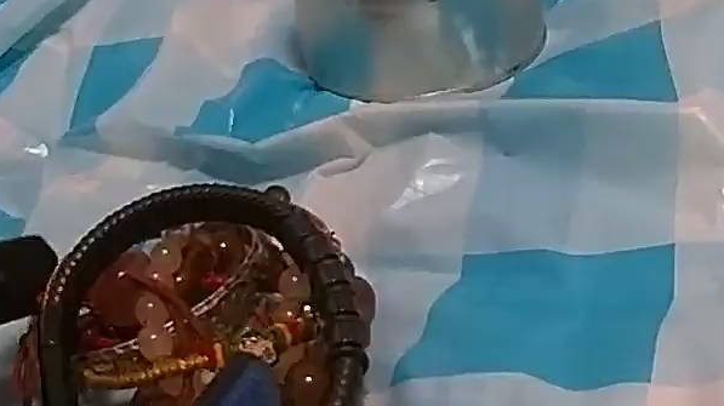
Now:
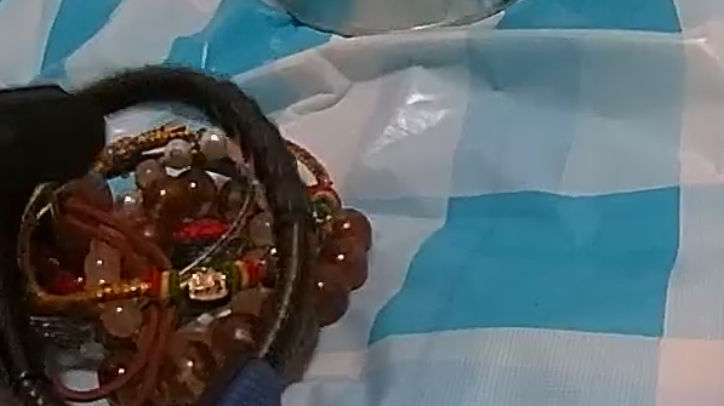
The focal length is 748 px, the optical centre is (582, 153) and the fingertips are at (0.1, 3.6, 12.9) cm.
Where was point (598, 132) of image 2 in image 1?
[600, 195]
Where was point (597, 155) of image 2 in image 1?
[598, 216]
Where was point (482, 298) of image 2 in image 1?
[492, 347]
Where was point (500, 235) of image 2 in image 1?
[508, 290]
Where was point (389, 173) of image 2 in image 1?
[408, 231]
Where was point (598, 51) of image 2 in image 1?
[600, 119]
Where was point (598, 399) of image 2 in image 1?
out of view
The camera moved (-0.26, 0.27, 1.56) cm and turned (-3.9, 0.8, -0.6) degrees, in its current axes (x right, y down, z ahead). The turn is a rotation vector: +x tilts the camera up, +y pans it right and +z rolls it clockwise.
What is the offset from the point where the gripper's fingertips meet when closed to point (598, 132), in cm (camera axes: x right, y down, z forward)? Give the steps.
Match in image 1: (600, 195)
Lens distortion: small
Corrected for the turn = (600, 195) rotated by (3.9, -0.8, 0.6) degrees = (589, 144)
Parallax in y = 144 − 132 = 12 px
Pixels from centre = 144 − 153 = -9 px
Depth = (focal length × move down − pixels from centre × move ahead) ÷ parallax = (748 × 0.27 − (-9) × 1.56) ÷ 12 = (201.96 − (-14.04)) ÷ 12 = 216 ÷ 12 = 18.0 cm
Right of the camera = (x − centre x) × depth ÷ focal length = (598 − 582) × 18.0 ÷ 748 = 0.4 cm
Down from the camera = (y − centre y) × depth ÷ focal length = (132 − 153) × 18.0 ÷ 748 = -0.5 cm
From the fingertips = (right, down, depth) − fingertips = (0.4, -0.5, 18.0) − (0.1, 3.6, 12.9) = (0.3, -4.1, 5.1) cm
If I closed now, would that point be between the fingertips? no
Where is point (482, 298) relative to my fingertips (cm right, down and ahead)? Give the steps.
Match in image 1: (492, 347)
Lens distortion: small
Corrected for the turn = (492, 347) rotated by (3.9, -0.8, 0.6) degrees = (481, 293)
Parallax in y = 293 − 298 = -5 px, too small to triangulate
Estimated depth ≈ 13.9 cm
Right of the camera = (x − centre x) × depth ÷ focal length = (482 − 582) × 13.9 ÷ 748 = -1.9 cm
Down from the camera = (y − centre y) × depth ÷ focal length = (298 − 153) × 13.9 ÷ 748 = 2.7 cm
From the fingertips = (right, down, depth) − fingertips = (-1.9, 2.7, 13.9) − (0.1, 3.6, 12.9) = (-2.0, -0.9, 1.0) cm
If I closed now, would that point be between the fingertips? maybe
